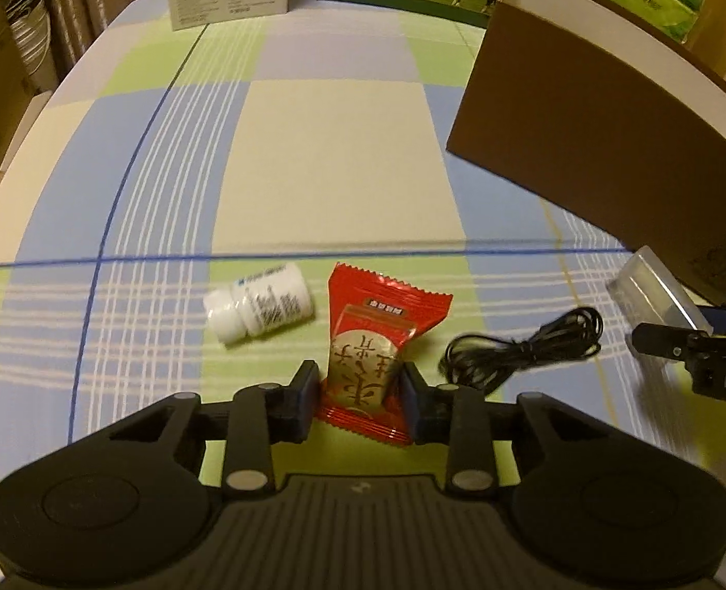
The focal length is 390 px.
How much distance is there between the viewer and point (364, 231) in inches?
8.52

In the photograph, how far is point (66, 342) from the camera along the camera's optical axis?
0.162 m

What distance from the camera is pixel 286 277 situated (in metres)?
0.171

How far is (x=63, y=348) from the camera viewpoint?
160 mm

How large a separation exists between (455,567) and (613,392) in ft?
0.652

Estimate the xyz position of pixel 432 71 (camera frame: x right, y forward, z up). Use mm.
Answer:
(65, 310, 206)

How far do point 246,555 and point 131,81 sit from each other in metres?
0.368

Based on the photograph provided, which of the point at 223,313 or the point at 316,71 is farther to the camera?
the point at 316,71

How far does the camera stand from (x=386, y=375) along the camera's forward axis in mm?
138

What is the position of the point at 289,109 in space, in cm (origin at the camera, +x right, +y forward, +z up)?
(-5.4, 25.9, 13.6)

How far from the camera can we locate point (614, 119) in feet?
0.564

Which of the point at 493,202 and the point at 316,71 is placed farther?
the point at 316,71

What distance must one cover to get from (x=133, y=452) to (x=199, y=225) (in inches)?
6.56

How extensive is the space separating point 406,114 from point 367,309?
19.2 cm

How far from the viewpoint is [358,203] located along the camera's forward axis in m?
0.225

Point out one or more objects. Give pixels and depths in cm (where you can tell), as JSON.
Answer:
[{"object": "coiled black cable", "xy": [526, 346]}, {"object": "red snack packet", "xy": [373, 351], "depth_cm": 13.9}, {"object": "white pill bottle", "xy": [260, 304], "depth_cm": 16.5}]

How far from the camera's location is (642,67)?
0.949ft

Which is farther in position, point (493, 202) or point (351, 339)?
point (493, 202)
